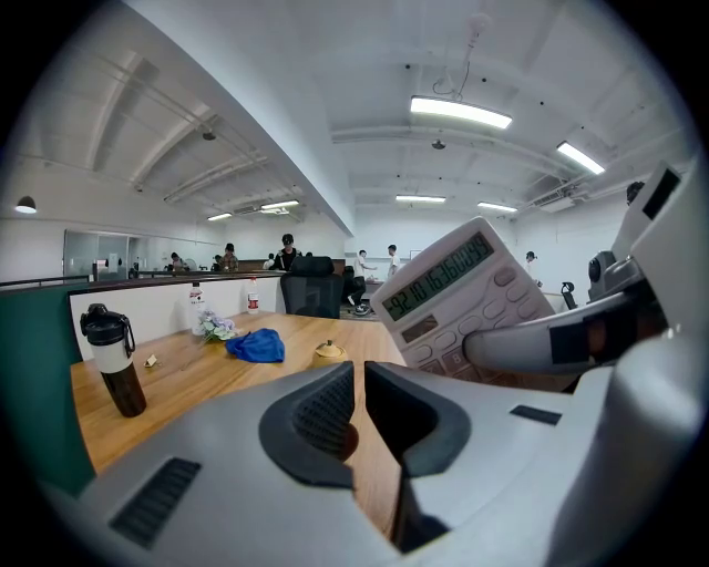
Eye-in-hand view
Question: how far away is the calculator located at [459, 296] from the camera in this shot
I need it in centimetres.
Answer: Roughly 11.2 centimetres from the viewpoint.

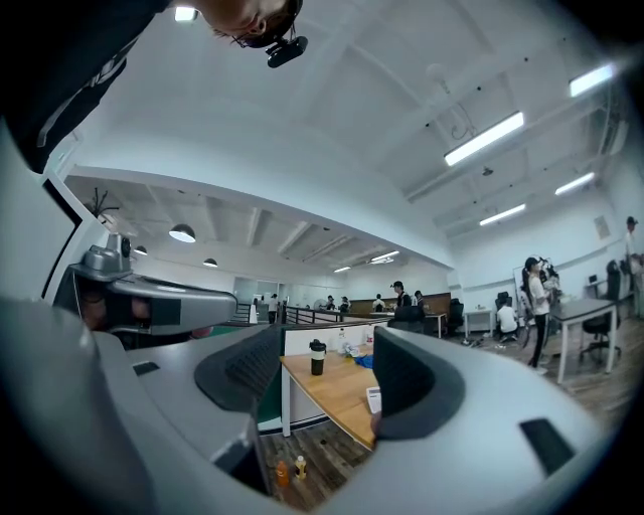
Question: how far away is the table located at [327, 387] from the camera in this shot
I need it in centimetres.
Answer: Roughly 60.5 centimetres from the viewpoint.

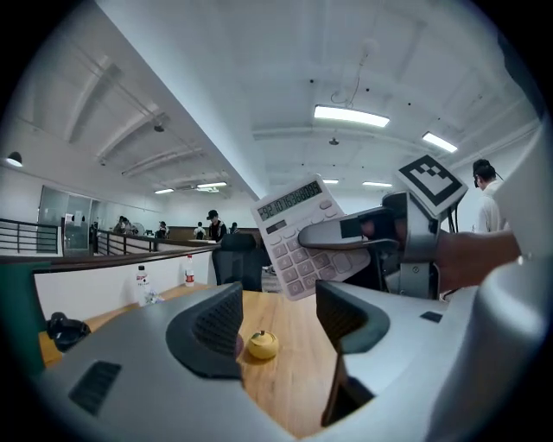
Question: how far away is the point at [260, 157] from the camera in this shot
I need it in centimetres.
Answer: Roughly 335.3 centimetres from the viewpoint.

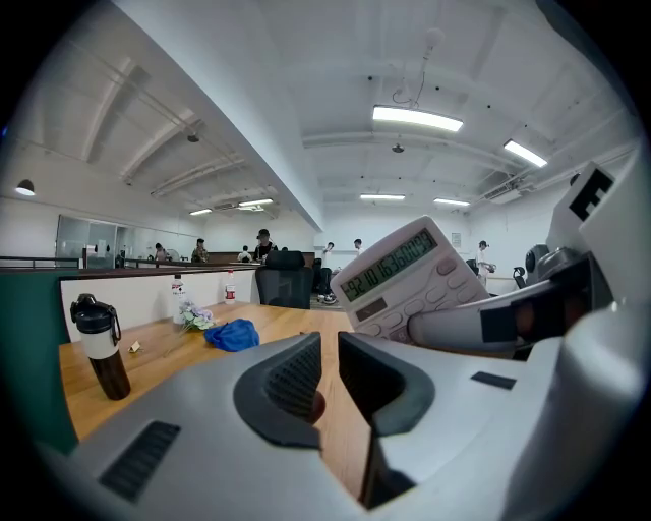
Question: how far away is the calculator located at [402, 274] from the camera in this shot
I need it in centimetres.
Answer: Roughly 12.6 centimetres from the viewpoint.

